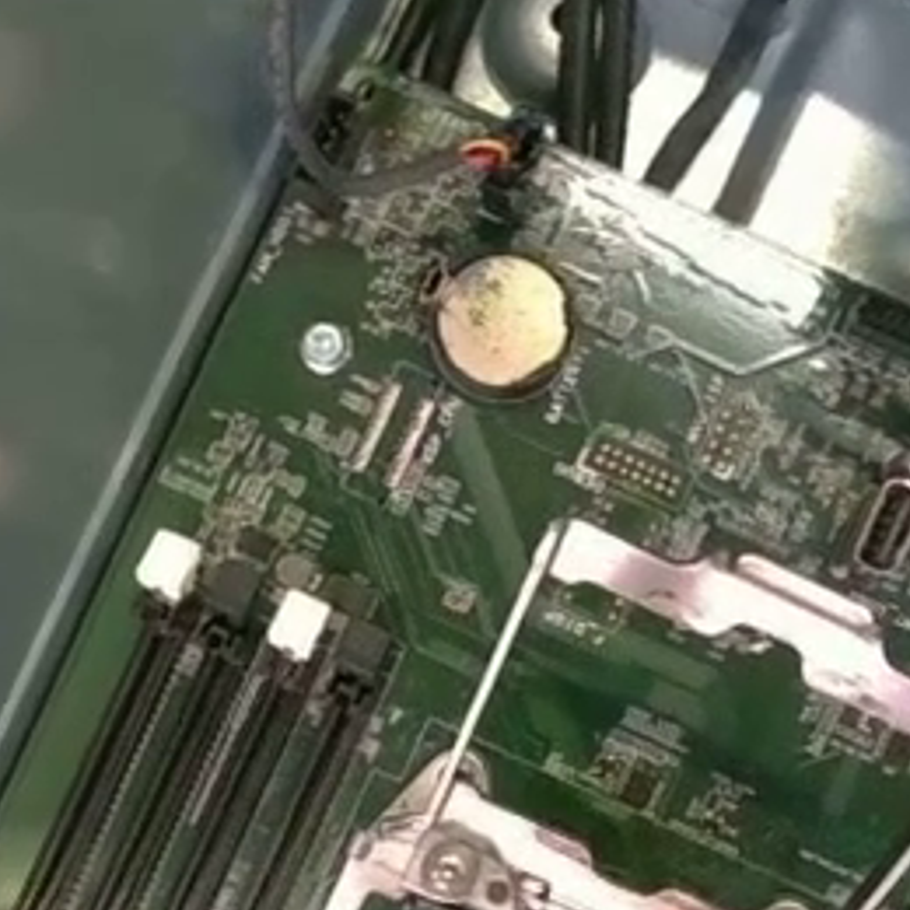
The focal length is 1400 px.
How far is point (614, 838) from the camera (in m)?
0.21
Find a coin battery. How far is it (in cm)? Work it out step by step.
Pixel: (502, 323)
Edges: (498, 253), (498, 400)
Size in pixels = 400 - 253 = 147 px
Real size ~ 2.2 cm
Depth = focal length * real size / size in pixels = 1400 * 2.2 / 147 = 21.0 cm
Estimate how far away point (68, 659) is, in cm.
21.3
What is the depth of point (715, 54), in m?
0.23
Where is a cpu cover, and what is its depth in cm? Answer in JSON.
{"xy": [761, 607], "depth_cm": 21.3}
